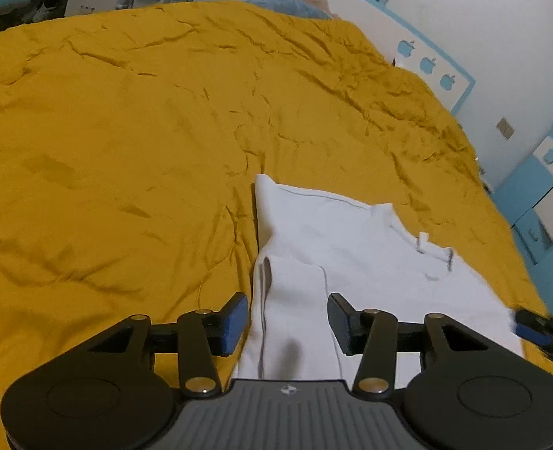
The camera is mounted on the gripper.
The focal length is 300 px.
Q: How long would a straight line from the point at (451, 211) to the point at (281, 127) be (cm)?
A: 44.4 cm
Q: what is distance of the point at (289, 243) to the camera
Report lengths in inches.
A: 10.4 in
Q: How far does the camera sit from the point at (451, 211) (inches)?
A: 23.7 in
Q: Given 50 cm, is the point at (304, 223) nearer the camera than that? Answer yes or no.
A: Yes
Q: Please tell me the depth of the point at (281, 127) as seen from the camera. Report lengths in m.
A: 0.455 m
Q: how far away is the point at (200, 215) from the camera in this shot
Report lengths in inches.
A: 10.1 in
